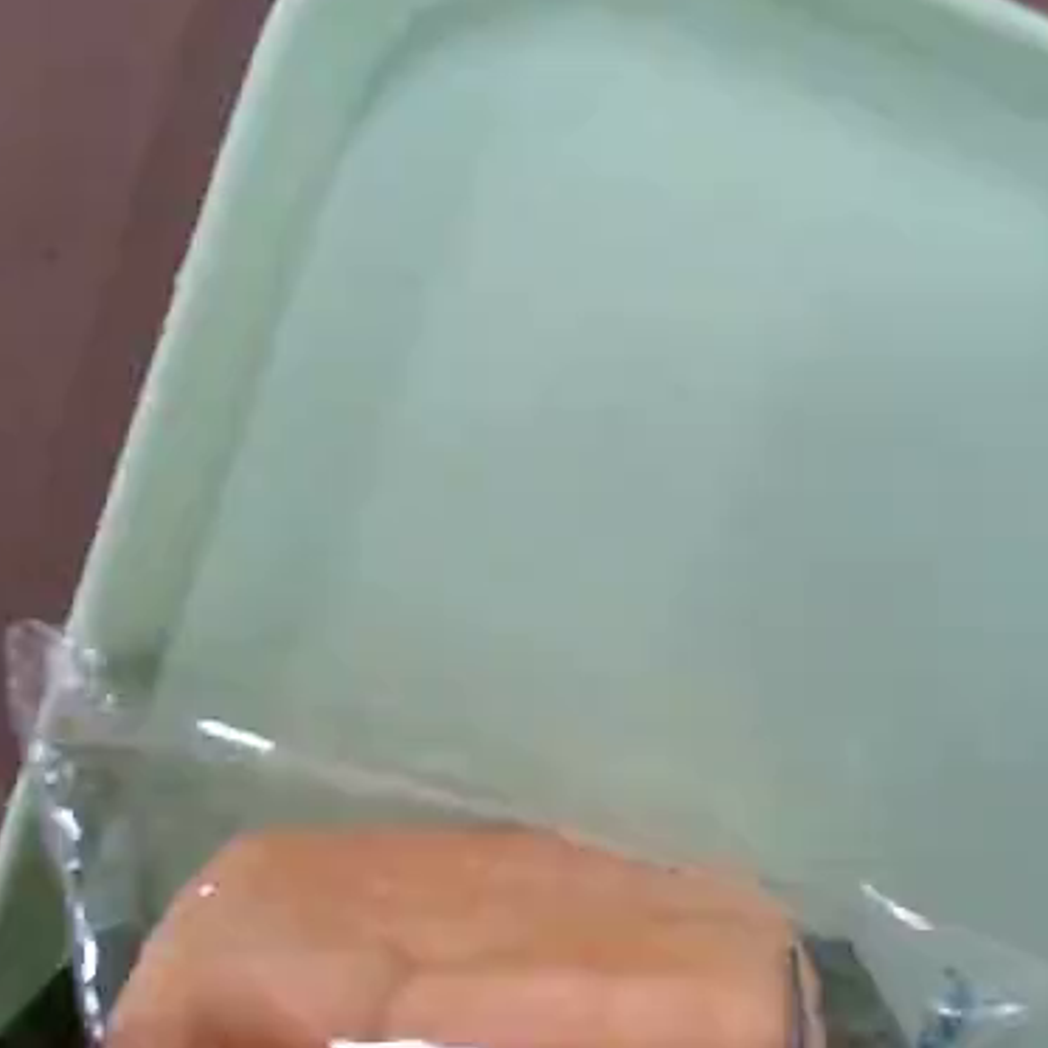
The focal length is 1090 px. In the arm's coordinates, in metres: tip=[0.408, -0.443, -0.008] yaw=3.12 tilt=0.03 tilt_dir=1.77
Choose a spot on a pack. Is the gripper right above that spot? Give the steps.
Pack: pixel (450, 1032)
Spot straight below the gripper: (481, 950)
Gap right in the image ~ 0.000 m
Gap up in the image ~ 0.017 m, after correcting for the viewing angle (in raw pixels, the point is below the landing spot)
Image right, in the arm's axes = (cos(yaw), sin(yaw)) = (cos(3.12), sin(3.12)) = (-1.000, 0.022)
Image up, in the arm's axes = (-sin(yaw), cos(yaw)) = (-0.022, -1.000)
Move = gap right * image right + gap up * image up = 0.000 * (-1.000, 0.022) + 0.017 * (-0.022, -1.000) = (0.000, -0.017) m
New position = tip + move = (0.408, -0.443) + (0.000, -0.017) = (0.408, -0.460) m
Distance to move = sqrt(0.000**2 + (-0.017)**2) = 0.017 m
Lined up (within 0.02 m)? 0.017 < 0.02, so yes
